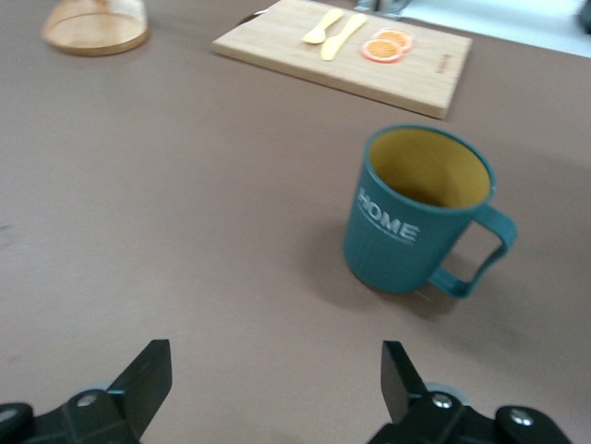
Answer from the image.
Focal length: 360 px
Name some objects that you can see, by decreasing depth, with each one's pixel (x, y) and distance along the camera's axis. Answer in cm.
- orange slice: [404, 39]; 53.3 cm
- wooden spoon: [318, 34]; 52.1 cm
- round wooden tray: [85, 28]; 51.8 cm
- orange slice: [377, 50]; 50.4 cm
- wooden cutting board: [425, 81]; 46.4 cm
- teal mug: [419, 188]; 27.2 cm

